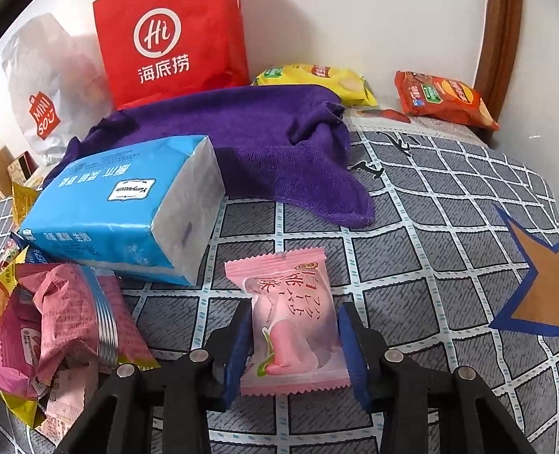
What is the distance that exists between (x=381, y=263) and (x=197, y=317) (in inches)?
4.23

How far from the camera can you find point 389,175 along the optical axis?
7.64 inches

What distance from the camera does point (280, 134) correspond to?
24.2 cm

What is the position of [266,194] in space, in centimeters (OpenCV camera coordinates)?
(-1.0, -2.4, 18.5)

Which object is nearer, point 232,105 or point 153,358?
point 153,358

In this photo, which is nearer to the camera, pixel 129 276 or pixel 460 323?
pixel 460 323

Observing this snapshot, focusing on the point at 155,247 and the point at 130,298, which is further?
the point at 130,298

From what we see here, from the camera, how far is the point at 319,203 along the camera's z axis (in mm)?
169

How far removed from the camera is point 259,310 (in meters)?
0.105

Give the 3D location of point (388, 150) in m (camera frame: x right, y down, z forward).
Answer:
(0.106, -0.077, 0.223)

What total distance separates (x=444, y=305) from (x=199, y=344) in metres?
0.132

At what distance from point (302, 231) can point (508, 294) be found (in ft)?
0.485

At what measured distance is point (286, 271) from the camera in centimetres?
12.2

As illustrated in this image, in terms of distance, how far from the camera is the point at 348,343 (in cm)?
8.4

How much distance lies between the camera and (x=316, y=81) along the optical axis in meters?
0.322

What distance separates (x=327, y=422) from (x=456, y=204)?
0.610ft

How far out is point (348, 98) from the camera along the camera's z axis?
31.8cm

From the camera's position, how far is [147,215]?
0.102m

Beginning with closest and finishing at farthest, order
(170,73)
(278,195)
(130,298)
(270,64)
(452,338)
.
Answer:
(452,338)
(130,298)
(278,195)
(170,73)
(270,64)

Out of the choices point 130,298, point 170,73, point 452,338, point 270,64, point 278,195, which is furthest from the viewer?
point 270,64

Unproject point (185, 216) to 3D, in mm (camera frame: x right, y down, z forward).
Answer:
(-50, -6, 128)

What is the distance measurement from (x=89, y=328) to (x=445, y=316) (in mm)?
170

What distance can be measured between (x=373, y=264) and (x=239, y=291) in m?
0.078
